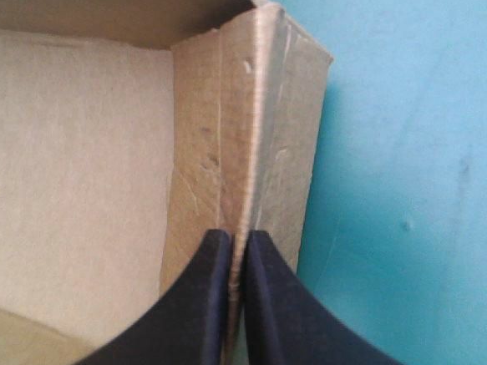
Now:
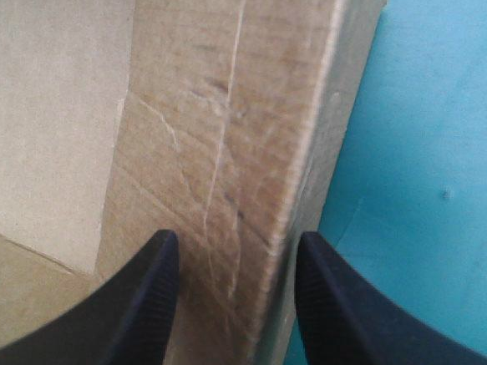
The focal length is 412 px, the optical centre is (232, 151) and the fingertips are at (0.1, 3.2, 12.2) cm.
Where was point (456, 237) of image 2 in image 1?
[420, 264]
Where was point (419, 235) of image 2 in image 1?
[388, 265]
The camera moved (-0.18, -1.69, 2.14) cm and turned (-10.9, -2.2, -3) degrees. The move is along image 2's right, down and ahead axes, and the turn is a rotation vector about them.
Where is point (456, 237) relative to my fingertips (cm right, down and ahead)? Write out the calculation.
In image 1: (420, 264)
Lens distortion: small
Corrected for the turn = (420, 264) rotated by (10.9, 2.2, 3) degrees = (428, 194)
Disparity in y = 194 − 237 = -43 px
Pixels from centre = 194 − 151 = 43 px
Depth = (focal length × move down − pixels from centre × move ahead) ÷ disparity = (412 × (-1.69) − 43 × 2.14) ÷ (-43) = (-696.28 − 92.02) ÷ (-43) = -788.3 ÷ (-43) = 18.3 cm
Right of the camera = (x − centre x) × depth ÷ focal length = (456 − 232) × 18.3 ÷ 412 = 9.9 cm
Down from the camera = (y − centre y) × depth ÷ focal length = (237 − 151) × 18.3 ÷ 412 = 3.8 cm
From the fingertips = (right, down, depth) − fingertips = (9.9, 3.8, 18.3) − (0.1, 3.2, 12.2) = (9.8, 0.6, 6.1) cm
Is that point where the fingertips would close? no
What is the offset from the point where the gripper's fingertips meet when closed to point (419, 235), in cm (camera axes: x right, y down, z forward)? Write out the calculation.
In image 1: (388, 265)
Lens distortion: small
Corrected for the turn = (388, 265) rotated by (10.9, 2.2, 3) degrees = (396, 193)
Disparity in y = 193 − 235 = -42 px
Pixels from centre = 193 − 151 = 42 px
Depth = (focal length × move down − pixels from centre × move ahead) ÷ disparity = (412 × (-1.69) − 42 × 2.14) ÷ (-42) = (-696.28 − 89.88) ÷ (-42) = -786.16 ÷ (-42) = 18.7 cm
Right of the camera = (x − centre x) × depth ÷ focal length = (419 − 232) × 18.7 ÷ 412 = 8.5 cm
Down from the camera = (y − centre y) × depth ÷ focal length = (235 − 151) × 18.7 ÷ 412 = 3.8 cm
From the fingertips = (right, down, depth) − fingertips = (8.5, 3.8, 18.7) − (0.1, 3.2, 12.2) = (8.4, 0.6, 6.5) cm
Is that point where the fingertips would close? no
